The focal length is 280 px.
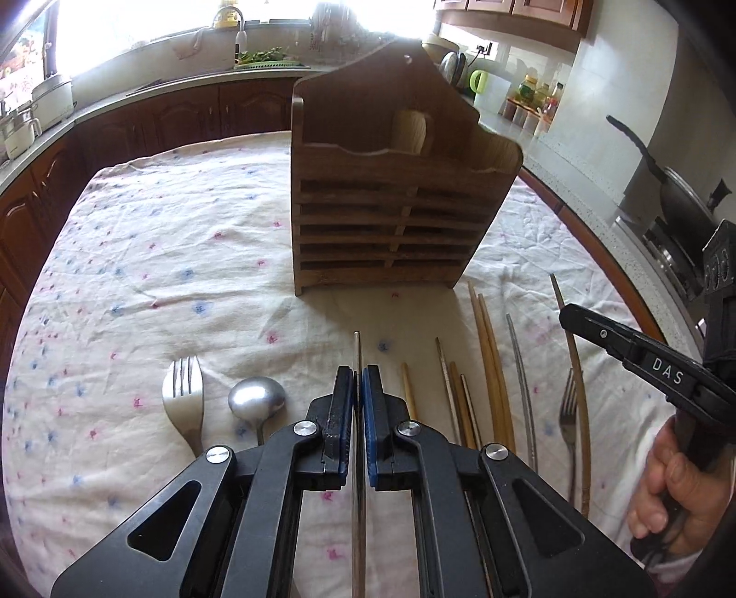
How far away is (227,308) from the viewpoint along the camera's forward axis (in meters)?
0.193

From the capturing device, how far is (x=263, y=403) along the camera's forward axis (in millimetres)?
155

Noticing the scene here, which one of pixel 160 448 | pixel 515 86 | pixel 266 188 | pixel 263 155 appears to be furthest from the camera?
pixel 515 86

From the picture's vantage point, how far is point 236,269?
218 millimetres

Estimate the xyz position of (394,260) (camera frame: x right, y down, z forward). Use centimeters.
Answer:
(2.9, -3.0, 20.3)

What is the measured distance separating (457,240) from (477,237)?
0.67 inches

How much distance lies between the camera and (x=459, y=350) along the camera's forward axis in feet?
0.667

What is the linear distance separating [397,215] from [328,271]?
0.205ft

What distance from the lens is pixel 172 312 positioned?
0.182 m

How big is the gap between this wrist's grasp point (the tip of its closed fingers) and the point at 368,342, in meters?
0.066

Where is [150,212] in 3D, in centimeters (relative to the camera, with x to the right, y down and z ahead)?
(-23.1, -10.1, 25.0)

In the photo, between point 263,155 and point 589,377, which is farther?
point 263,155

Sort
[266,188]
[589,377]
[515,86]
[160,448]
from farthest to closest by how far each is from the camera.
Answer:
[515,86], [266,188], [589,377], [160,448]

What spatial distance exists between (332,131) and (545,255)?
1.010ft

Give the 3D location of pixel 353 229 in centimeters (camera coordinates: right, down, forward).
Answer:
(0.0, -4.6, 17.6)

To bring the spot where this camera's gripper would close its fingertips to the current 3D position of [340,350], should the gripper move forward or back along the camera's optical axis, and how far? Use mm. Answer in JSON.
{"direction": "forward", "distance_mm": 58}

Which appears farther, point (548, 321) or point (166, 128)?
point (166, 128)

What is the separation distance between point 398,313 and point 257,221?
0.161 meters

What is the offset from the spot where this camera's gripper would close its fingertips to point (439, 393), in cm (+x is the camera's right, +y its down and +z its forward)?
(5.8, 2.7, 4.9)

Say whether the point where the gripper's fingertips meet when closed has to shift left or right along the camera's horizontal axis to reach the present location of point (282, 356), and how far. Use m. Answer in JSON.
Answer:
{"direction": "left", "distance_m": 0.047}

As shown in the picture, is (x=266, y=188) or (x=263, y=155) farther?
(x=263, y=155)

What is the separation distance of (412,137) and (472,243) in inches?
3.78

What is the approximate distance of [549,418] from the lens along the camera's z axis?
0.570 feet

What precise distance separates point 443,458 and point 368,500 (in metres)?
0.102

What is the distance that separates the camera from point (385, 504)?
5.10 inches

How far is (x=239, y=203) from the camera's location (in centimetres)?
27.3

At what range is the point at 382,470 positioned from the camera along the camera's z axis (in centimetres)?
6.2
